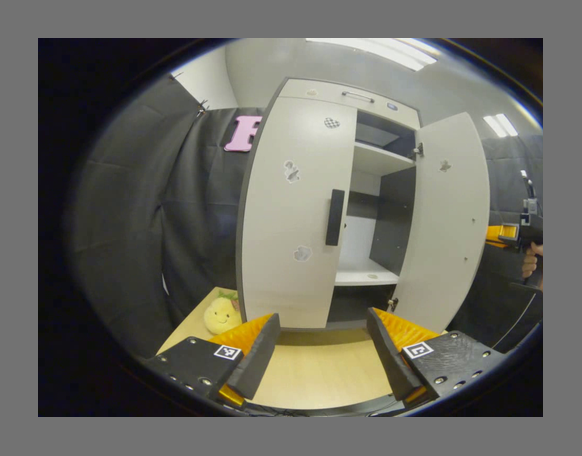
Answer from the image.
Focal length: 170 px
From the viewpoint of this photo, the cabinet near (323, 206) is 45cm away.
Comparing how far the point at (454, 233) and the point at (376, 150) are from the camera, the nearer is the point at (454, 233).
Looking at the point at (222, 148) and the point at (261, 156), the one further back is the point at (222, 148).
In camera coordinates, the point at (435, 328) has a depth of 26cm.
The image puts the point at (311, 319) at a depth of 51cm.
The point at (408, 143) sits 44cm from the camera.
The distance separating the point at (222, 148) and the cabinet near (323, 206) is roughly 87cm.
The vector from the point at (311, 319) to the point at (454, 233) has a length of 55cm.
